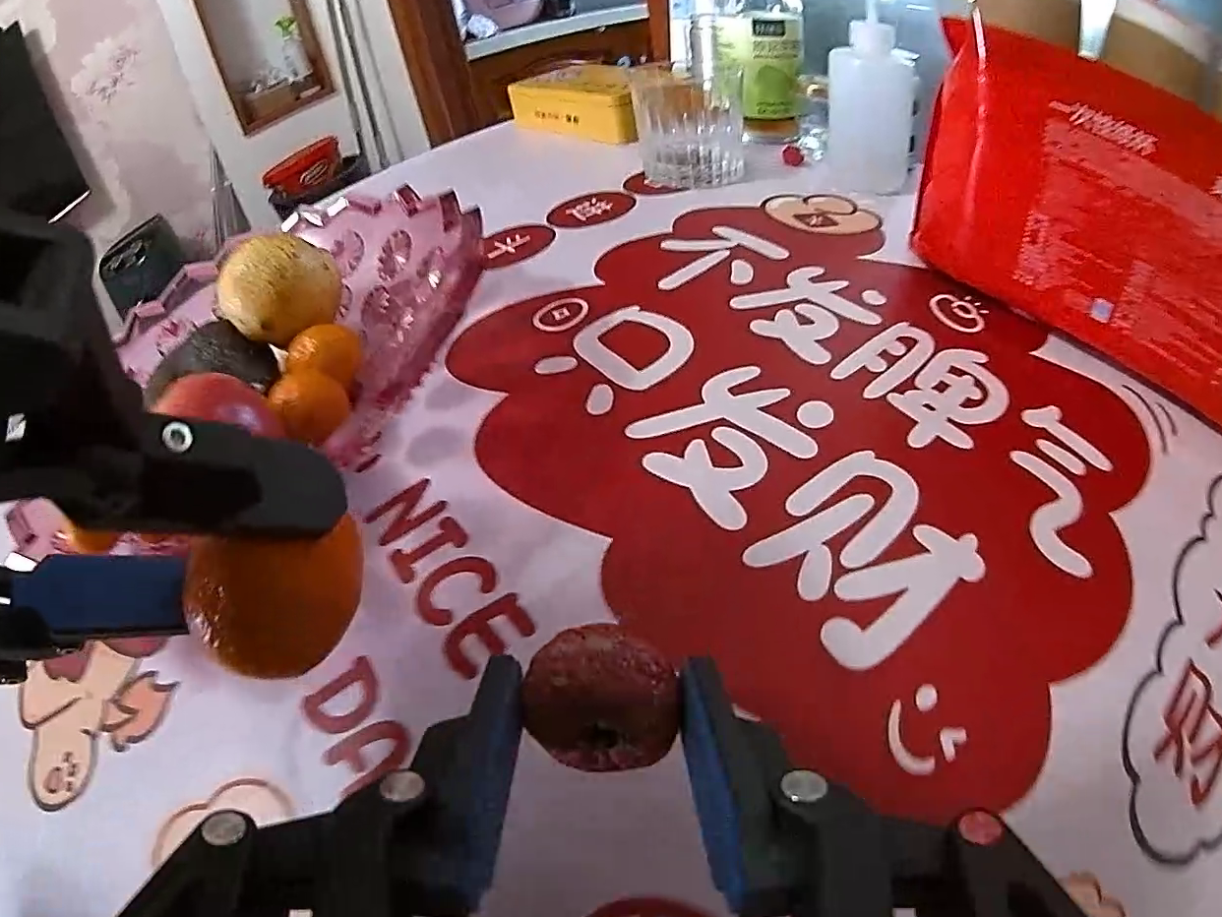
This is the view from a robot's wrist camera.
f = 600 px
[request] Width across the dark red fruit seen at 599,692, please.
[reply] 1.2 inches
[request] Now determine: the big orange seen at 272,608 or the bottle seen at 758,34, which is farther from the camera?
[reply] the bottle
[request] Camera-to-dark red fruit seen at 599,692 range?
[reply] 4.4 inches
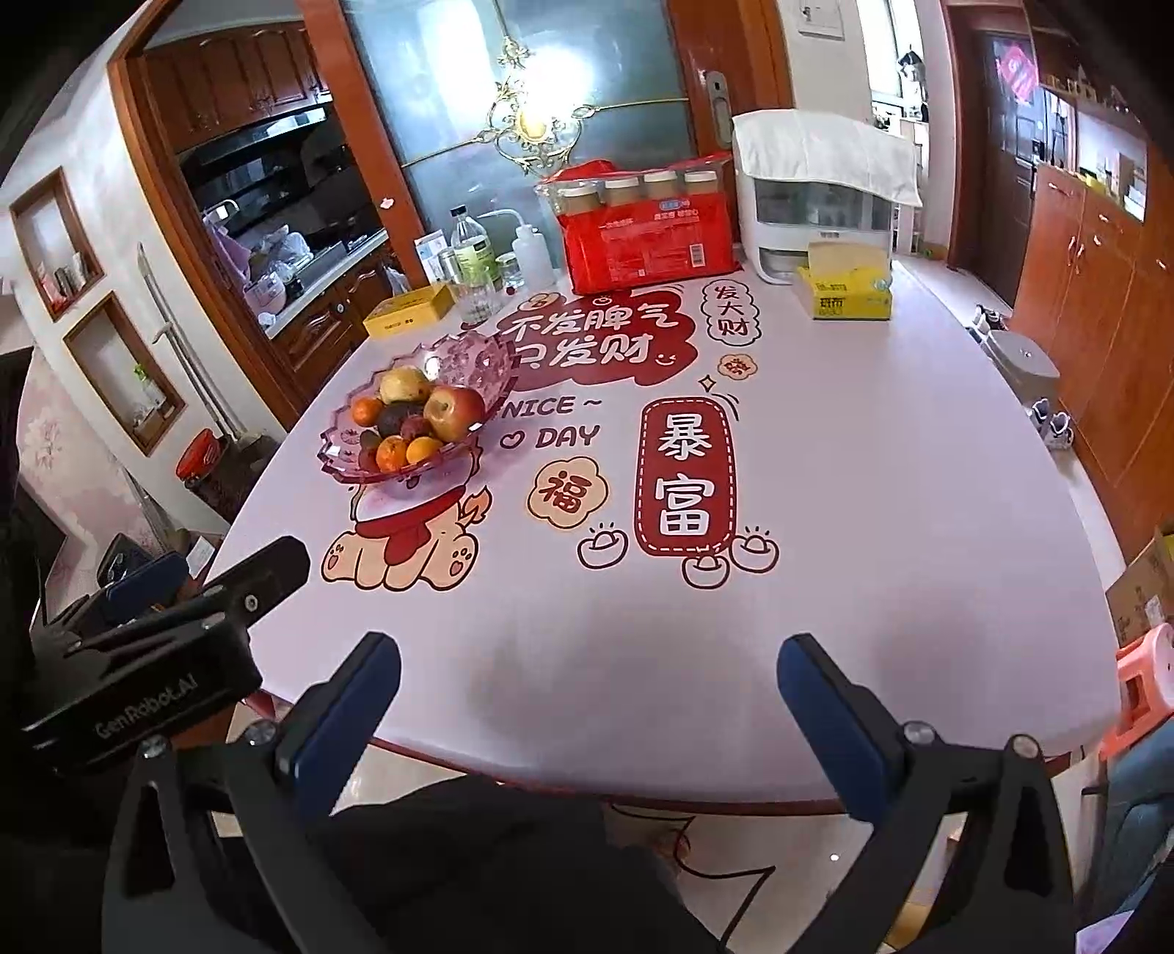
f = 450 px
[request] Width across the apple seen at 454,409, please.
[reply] 2.5 inches
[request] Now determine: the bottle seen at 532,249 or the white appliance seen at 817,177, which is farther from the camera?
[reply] the bottle
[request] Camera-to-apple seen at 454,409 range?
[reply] 18.5 inches
